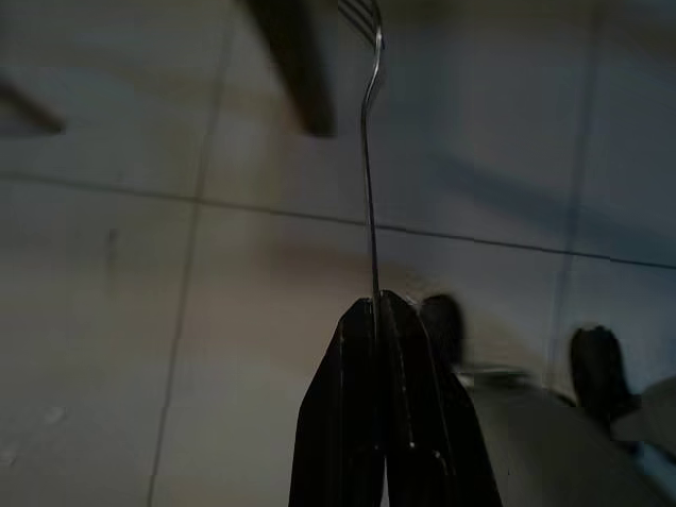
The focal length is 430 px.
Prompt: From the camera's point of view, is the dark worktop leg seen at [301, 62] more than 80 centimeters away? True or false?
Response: False.

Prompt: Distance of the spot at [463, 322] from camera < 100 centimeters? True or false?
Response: True.

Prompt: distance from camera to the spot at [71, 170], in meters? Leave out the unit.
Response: 0.816

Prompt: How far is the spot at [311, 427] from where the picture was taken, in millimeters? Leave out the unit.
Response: 73

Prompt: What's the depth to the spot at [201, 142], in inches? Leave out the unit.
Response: 28.4

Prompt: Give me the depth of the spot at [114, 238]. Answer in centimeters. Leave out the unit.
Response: 74.2

